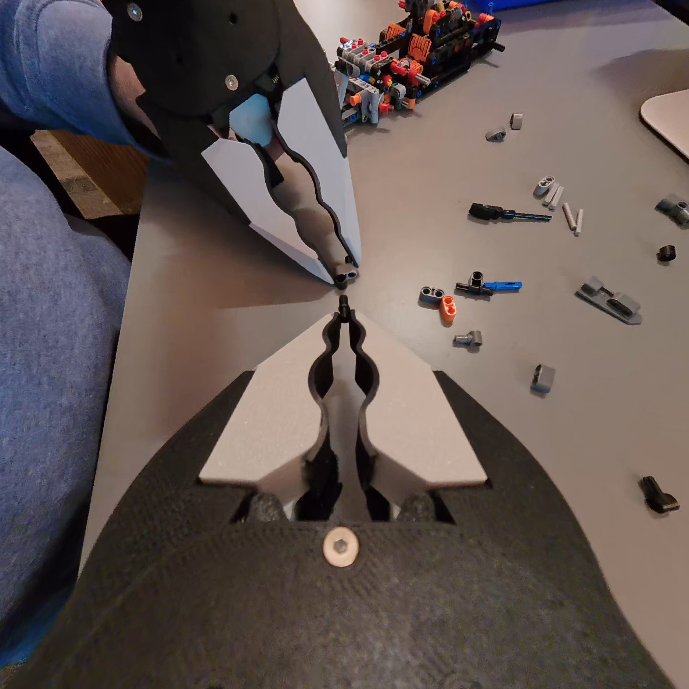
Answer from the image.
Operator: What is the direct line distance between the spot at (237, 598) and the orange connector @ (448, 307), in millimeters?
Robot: 178
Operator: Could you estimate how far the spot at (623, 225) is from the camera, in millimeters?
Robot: 214
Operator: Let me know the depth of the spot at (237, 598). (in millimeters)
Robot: 44
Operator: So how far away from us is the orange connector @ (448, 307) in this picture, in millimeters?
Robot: 189
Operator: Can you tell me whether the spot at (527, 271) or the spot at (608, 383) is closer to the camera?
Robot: spot at (608, 383)
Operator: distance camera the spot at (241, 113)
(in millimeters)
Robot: 166
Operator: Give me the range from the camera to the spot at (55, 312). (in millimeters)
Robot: 171
